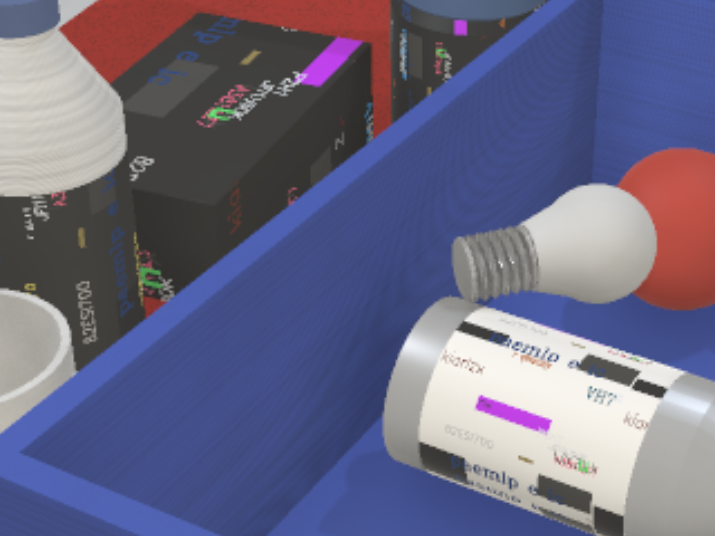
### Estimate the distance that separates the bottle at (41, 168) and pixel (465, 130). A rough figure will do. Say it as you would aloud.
Sixteen centimetres.

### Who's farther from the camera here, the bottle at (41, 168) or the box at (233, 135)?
The box.

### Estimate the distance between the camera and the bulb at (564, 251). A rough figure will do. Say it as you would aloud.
Sixty centimetres.

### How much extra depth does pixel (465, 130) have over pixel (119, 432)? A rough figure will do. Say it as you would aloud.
Fifteen centimetres.

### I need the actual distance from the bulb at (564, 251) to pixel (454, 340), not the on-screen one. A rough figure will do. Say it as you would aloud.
Five centimetres.

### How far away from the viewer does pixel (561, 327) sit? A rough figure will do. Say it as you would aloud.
Seventy centimetres.

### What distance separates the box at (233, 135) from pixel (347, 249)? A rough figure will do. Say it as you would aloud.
Seventeen centimetres.

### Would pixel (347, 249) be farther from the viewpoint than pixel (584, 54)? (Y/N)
N.

